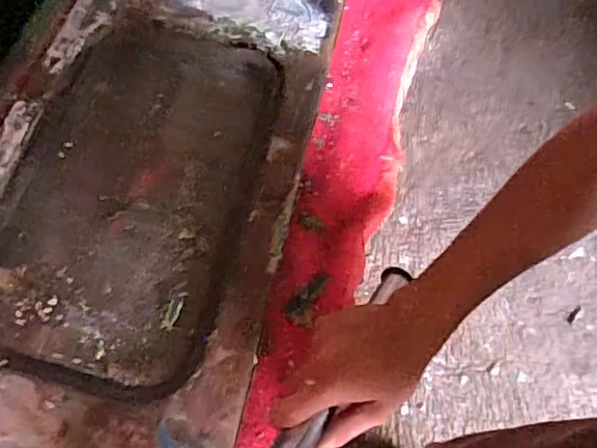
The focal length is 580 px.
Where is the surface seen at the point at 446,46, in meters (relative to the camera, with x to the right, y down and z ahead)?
(0.454, -0.551, 1.782)

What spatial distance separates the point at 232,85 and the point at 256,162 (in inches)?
4.59

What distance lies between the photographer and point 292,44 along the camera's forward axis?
758 mm

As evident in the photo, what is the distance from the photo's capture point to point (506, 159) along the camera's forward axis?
159.1 centimetres

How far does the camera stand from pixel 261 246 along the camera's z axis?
62.9cm

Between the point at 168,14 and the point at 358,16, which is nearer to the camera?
the point at 168,14

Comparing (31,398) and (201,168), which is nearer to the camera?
(31,398)

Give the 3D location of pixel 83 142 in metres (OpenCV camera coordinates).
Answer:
(-0.259, -0.098, 0.673)

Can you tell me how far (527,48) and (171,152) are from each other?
1527 mm

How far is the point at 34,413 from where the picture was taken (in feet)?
1.689

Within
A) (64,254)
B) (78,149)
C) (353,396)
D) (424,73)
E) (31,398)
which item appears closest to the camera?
(353,396)

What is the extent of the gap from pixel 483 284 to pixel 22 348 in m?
0.420

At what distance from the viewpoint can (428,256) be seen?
4.834 feet

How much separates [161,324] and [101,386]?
79 millimetres

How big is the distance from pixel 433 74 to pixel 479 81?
0.138 metres

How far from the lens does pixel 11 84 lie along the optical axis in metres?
0.654

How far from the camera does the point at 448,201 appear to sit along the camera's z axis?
153.5cm

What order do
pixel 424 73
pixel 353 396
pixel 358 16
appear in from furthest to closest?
pixel 424 73 > pixel 358 16 > pixel 353 396

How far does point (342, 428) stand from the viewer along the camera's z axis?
0.439 meters

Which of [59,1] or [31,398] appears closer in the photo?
[31,398]

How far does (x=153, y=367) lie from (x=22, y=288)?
15.9 cm

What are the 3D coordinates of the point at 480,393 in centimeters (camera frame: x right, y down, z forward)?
(38.7, 35.8, 134.0)

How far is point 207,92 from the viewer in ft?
2.337
